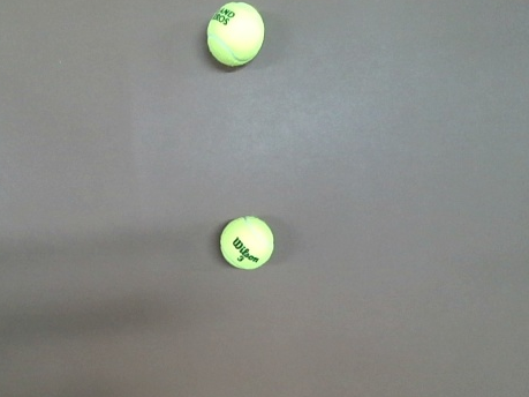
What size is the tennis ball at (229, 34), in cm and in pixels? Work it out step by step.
Actual size ~ 6.4 cm
Edges: (208, 34), (263, 34)
Apparent size = 263 - 208 = 55 px
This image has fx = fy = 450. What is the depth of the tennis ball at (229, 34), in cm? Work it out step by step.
Depth = focal length * actual size / apparent size = 450 * 6.4 / 55 = 52.4 cm
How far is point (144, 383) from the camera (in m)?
0.655
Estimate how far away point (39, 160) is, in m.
0.593
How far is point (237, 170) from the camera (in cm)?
59.3
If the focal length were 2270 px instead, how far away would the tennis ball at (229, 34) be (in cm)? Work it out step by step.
Depth = focal length * actual size / apparent size = 2270 * 6.4 / 55 = 264.1 cm
